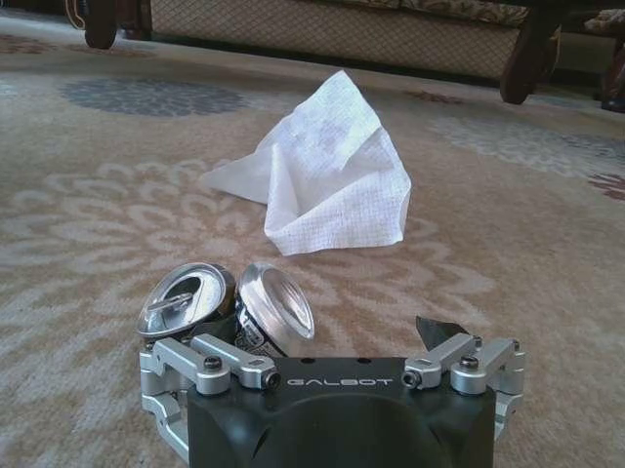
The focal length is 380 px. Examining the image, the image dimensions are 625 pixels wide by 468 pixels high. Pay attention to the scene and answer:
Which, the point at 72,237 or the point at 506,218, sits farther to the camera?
the point at 506,218

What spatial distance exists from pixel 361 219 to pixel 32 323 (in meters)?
0.231

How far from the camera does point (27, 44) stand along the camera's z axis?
120.2 cm

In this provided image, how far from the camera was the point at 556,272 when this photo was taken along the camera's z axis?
349mm

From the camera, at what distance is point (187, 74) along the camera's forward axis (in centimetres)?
107.8

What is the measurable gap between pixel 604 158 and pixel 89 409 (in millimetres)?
956

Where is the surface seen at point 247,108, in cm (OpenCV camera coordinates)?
(-12.5, -26.4, 78.8)

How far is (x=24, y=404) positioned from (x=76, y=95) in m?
0.717

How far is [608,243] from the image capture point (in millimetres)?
420

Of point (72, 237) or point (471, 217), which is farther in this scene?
point (471, 217)

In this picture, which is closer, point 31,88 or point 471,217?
point 471,217

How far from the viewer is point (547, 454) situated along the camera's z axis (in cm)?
19.0

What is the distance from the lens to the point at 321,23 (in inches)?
65.11

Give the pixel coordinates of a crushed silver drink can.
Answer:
(229, 307)

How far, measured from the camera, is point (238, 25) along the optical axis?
168.3 cm

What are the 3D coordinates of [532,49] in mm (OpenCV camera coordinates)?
(761, -638, 1289)

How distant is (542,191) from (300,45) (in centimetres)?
145.4

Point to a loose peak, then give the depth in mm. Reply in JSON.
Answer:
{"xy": [327, 171], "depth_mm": 347}

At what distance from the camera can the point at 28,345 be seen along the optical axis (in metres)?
0.209
